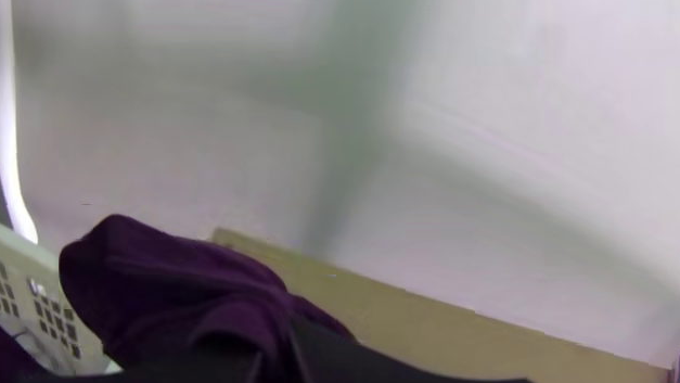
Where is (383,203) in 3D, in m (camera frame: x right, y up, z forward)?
(0.055, -0.014, 0.472)

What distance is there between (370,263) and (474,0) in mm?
365

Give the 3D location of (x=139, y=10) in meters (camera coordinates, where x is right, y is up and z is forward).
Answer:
(-0.218, 0.216, 0.349)

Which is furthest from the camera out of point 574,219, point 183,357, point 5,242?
point 574,219

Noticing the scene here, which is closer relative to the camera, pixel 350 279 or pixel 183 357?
pixel 183 357

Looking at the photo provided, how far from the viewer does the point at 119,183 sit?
1.561 ft

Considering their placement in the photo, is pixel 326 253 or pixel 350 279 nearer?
pixel 350 279

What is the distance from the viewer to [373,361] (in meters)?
0.06

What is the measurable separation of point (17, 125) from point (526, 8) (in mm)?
719

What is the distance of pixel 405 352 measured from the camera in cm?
37.7

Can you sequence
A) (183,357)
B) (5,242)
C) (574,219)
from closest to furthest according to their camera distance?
(183,357) < (5,242) < (574,219)

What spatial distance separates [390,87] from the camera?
1.303ft

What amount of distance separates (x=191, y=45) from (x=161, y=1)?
0.213 feet

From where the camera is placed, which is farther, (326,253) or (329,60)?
(326,253)

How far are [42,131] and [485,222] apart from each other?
2.149 ft

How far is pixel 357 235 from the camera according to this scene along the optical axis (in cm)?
50.0

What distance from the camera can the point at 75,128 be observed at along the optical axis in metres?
0.43

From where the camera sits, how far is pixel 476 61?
37.3cm

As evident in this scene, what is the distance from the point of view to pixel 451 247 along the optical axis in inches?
19.60

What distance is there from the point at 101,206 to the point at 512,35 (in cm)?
60.9

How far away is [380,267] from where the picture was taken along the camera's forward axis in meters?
0.52

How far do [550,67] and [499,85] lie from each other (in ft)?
0.23

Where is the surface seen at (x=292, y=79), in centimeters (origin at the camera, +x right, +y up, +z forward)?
(-4.9, 12.3, 39.6)
